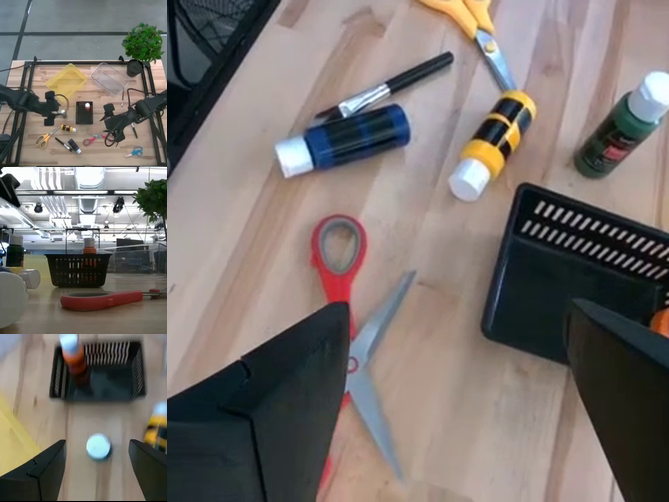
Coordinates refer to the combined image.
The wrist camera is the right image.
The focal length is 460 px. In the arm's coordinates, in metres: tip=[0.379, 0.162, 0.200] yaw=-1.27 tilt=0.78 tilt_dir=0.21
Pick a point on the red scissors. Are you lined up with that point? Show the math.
Red scissors: at (340, 286)
Spot straight below the gripper: (412, 404)
Error right in the picture ~ -0.050 m
Error up in the picture ~ 0.075 m
Picture right, in the arm's axes = (cos(yaw), sin(yaw)) = (cos(-1.27), sin(-1.27)) = (0.296, -0.955)
Picture up, in the arm's axes = (-sin(yaw), cos(yaw)) = (0.955, 0.296)
Move = error right * picture right + error up * picture up = -0.050 * (0.296, -0.955) + 0.075 * (0.955, 0.296) = (0.057, 0.070) m
Target = tip + move = (0.379, 0.162) + (0.057, 0.070) = (0.436, 0.232) m
Distance to move = sqrt(0.057**2 + 0.070**2) = 0.090 m
Lined up (within 0.02 m)? 0.090 >= 0.02, so no
